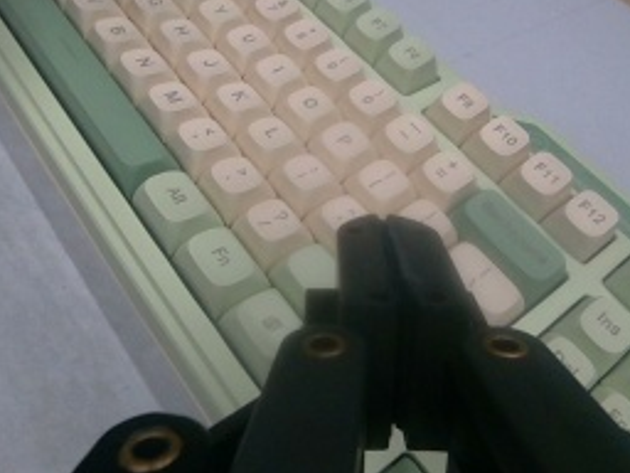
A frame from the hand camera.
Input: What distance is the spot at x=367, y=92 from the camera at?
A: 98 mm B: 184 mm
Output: B
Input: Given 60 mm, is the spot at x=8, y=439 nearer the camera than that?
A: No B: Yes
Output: A
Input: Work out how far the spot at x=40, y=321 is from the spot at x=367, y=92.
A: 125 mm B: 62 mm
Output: A
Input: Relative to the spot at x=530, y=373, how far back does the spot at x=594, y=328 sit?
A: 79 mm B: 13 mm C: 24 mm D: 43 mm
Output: A
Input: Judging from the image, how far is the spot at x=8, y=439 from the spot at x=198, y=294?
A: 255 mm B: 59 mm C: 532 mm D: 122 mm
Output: B
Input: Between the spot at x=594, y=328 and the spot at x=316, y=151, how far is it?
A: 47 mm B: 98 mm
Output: B
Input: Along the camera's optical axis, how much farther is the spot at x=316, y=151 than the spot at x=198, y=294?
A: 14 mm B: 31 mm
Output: B
